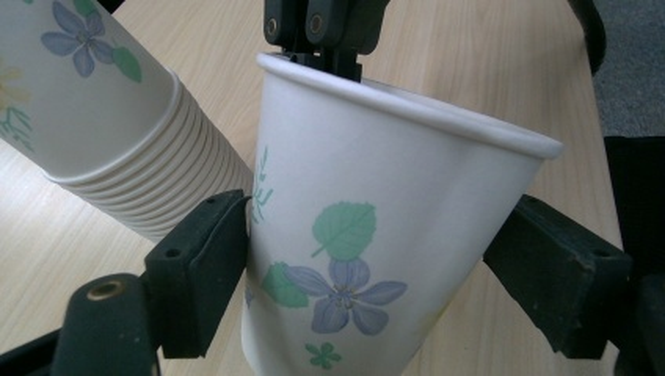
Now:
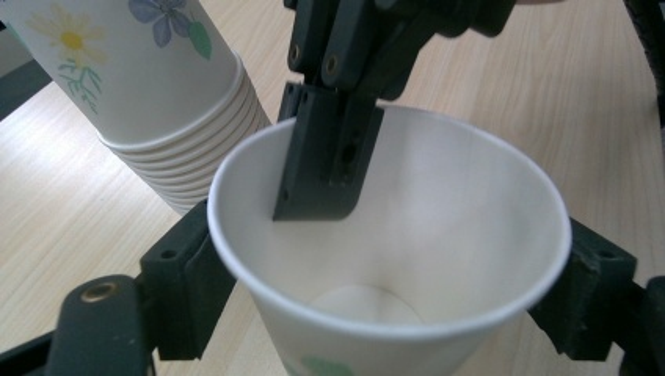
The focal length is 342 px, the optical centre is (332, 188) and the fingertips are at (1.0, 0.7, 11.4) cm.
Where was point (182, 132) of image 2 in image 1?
[126, 156]
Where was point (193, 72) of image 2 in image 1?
[125, 97]
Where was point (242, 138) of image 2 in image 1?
[189, 155]
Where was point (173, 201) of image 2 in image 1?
[134, 225]
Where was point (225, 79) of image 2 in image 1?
[161, 98]
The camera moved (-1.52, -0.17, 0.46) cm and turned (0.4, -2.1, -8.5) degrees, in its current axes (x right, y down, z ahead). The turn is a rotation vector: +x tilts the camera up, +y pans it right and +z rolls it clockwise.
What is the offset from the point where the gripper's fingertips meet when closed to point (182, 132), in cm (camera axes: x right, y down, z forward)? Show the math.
In image 1: (126, 156)
Lens distortion: small
Without the rotation = (126, 156) rotated by (-0.4, 2.1, 8.5) degrees = (149, 131)
Parallax in x = 149 - 182 = -33 px
Pixels from centre = 149 - 332 = -183 px
Depth = (focal length * move right - pixels from centre * move ahead) / parallax = (342 * (-1.52) - (-183) * 0.46) / (-33) = (-519.84 - (-84.18)) / (-33) = -435.66 / (-33) = 13.2 cm
Right of the camera = (x - centre x) * depth / focal length = (182 - 332) * 13.2 / 342 = -5.8 cm
Down from the camera = (y - centre y) * depth / focal length = (132 - 188) * 13.2 / 342 = -2.2 cm
Offset = (right, down, depth) - fingertips = (-5.8, -2.2, 13.2) - (1.0, 0.7, 11.4) = (-6.8, -2.9, 1.8) cm
Between the fingers? no
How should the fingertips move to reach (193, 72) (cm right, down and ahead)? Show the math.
In image 1: (125, 97)
Lens distortion: small
Without the rotation = (125, 97) rotated by (-0.4, 2.1, 8.5) degrees = (157, 73)
Parallax in x = 157 - 193 = -36 px
Pixels from centre = 157 - 332 = -175 px
Depth = (focal length * move right - pixels from centre * move ahead) / parallax = (342 * (-1.52) - (-175) * 0.46) / (-36) = (-519.84 - (-80.5)) / (-36) = -439.34 / (-36) = 12.2 cm
Right of the camera = (x - centre x) * depth / focal length = (193 - 332) * 12.2 / 342 = -5.0 cm
Down from the camera = (y - centre y) * depth / focal length = (72 - 188) * 12.2 / 342 = -4.1 cm
Offset = (right, down, depth) - fingertips = (-5.0, -4.1, 12.2) - (1.0, 0.7, 11.4) = (-6.0, -4.8, 0.8) cm
Between the fingers? no
